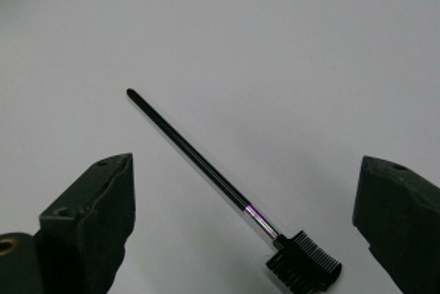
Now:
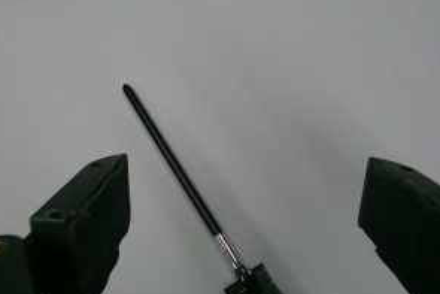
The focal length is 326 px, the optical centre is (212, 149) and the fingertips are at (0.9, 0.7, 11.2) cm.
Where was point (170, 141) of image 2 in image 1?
[182, 132]
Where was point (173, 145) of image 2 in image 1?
[185, 135]
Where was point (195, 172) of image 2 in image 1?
[211, 155]
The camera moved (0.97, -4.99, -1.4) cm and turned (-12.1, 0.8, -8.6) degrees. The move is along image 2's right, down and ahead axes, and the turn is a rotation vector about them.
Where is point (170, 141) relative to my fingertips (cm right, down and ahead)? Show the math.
Same point in image 1: (182, 132)
Lens distortion: small
With the camera's turn undone = (182, 132) rotated by (12.1, -0.8, 8.6) degrees = (185, 56)
Parallax in y = 56 − 141 = -85 px
Pixels from centre = 56 − 149 = -93 px
Depth = (focal length × move down − pixels from centre × move ahead) ÷ parallax = (326 × (-4.99) − (-93) × (-1.4)) ÷ (-85) = (-1626.74 − 130.2) ÷ (-85) = -1756.94 ÷ (-85) = 20.7 cm
Right of the camera = (x − centre x) × depth ÷ focal length = (170 − 212) × 20.7 ÷ 326 = -2.7 cm
Down from the camera = (y − centre y) × depth ÷ focal length = (141 − 149) × 20.7 ÷ 326 = -0.5 cm
From the fingertips = (right, down, depth) − fingertips = (-2.7, -0.5, 20.7) − (0.9, 0.7, 11.2) = (-3.6, -1.2, 9.5) cm
If I closed now, would that point be between the fingertips? no
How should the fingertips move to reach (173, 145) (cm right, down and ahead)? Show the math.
Same point in image 1: (185, 135)
Lens distortion: small
With the camera's turn undone = (185, 135) rotated by (12.1, -0.8, 8.6) degrees = (187, 60)
Parallax in y = 60 − 145 = -85 px
Pixels from centre = 60 − 149 = -89 px
Depth = (focal length × move down − pixels from centre × move ahead) ÷ parallax = (326 × (-4.99) − (-89) × (-1.4)) ÷ (-85) = (-1626.74 − 124.6) ÷ (-85) = -1751.34 ÷ (-85) = 20.6 cm
Right of the camera = (x − centre x) × depth ÷ focal length = (173 − 212) × 20.6 ÷ 326 = -2.5 cm
Down from the camera = (y − centre y) × depth ÷ focal length = (145 − 149) × 20.6 ÷ 326 = -0.3 cm
From the fingertips = (right, down, depth) − fingertips = (-2.5, -0.3, 20.6) − (0.9, 0.7, 11.2) = (-3.4, -1.0, 9.4) cm
If I closed now, would that point be between the fingertips? no
